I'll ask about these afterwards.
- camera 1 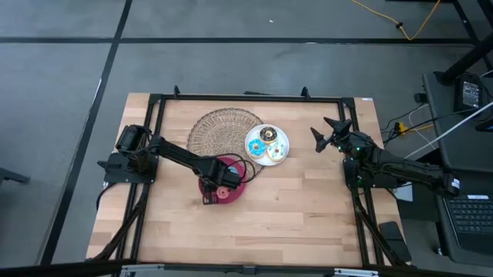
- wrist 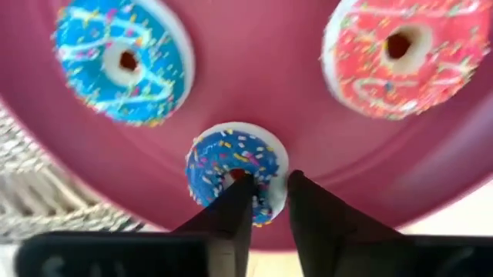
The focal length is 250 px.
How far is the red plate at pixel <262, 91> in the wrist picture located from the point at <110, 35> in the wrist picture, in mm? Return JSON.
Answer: {"answer_mm": 58}
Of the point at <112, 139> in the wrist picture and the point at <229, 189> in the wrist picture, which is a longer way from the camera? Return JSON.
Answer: {"answer": "point at <112, 139> in the wrist picture"}
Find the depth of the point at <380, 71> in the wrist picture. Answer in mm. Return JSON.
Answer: {"answer_mm": 80}
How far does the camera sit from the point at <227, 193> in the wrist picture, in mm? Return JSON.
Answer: {"answer_mm": 82}
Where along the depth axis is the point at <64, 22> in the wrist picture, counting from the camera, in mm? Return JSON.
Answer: {"answer_mm": 81}
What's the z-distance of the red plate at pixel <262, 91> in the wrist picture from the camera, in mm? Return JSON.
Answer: {"answer_mm": 103}
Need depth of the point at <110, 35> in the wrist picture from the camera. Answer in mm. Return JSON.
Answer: {"answer_mm": 84}
